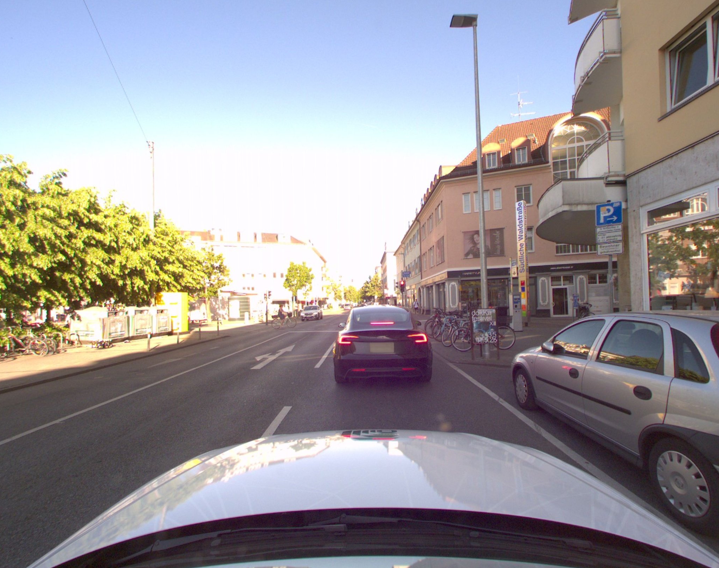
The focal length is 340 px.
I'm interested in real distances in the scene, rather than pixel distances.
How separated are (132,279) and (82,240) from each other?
10.6ft

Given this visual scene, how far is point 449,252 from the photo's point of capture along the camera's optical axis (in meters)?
27.3

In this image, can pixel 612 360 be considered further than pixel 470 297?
No

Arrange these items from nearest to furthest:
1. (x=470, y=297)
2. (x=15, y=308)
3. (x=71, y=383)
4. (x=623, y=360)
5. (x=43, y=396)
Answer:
(x=623, y=360) < (x=43, y=396) < (x=71, y=383) < (x=15, y=308) < (x=470, y=297)

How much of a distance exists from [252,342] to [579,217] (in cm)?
1270

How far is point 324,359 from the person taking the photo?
364 inches

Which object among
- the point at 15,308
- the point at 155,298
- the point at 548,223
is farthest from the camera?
the point at 155,298

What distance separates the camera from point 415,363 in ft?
18.8

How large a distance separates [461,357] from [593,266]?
67.3 ft

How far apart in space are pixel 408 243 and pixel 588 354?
48844mm

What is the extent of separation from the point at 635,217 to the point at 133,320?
19.3 m

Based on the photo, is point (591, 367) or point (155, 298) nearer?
point (591, 367)

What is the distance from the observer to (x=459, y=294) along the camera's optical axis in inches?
1067

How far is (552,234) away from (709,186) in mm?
5668

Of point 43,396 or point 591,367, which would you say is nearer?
point 591,367

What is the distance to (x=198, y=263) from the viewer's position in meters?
23.6

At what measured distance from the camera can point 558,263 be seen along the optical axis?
2437cm

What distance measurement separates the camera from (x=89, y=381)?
7871mm

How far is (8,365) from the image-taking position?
1013 cm

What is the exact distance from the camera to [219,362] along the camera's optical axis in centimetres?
954

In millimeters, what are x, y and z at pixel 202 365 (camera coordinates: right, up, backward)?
(-4212, -2170, -9134)

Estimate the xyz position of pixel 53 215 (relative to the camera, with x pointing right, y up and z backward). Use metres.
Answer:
(-11.29, 2.47, -12.89)

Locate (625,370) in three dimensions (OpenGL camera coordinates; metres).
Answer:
(2.20, -0.71, -2.76)
